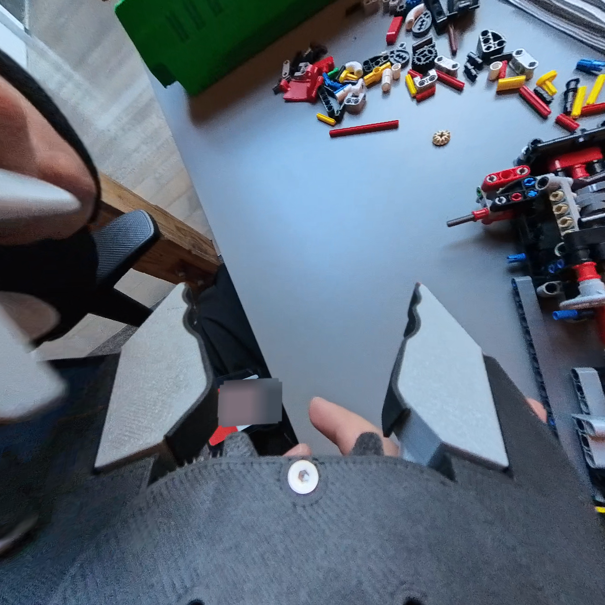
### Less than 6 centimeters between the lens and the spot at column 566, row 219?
no

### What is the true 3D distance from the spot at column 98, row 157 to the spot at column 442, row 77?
About 2495 millimeters, straight-line.

